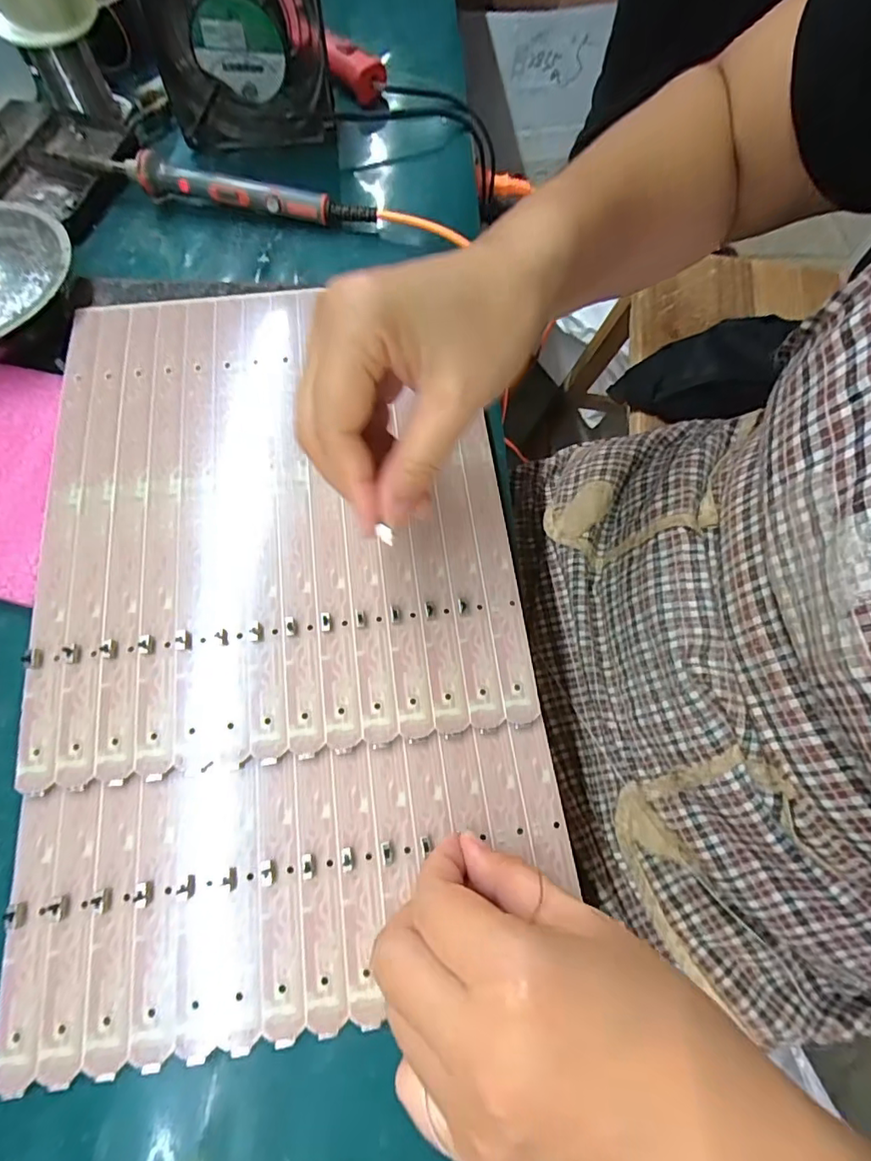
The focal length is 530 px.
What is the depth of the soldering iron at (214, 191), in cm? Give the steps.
Opposite edges: (55, 152), (345, 223)
Physical span across the line of sight ≈ 21.7 cm
Apparent span = √((345 − 55)² + (223 − 152)²) = 299 px
Distance = focal length × physical span / apparent span = 530 × 21.7 / 299 = 38.5 cm
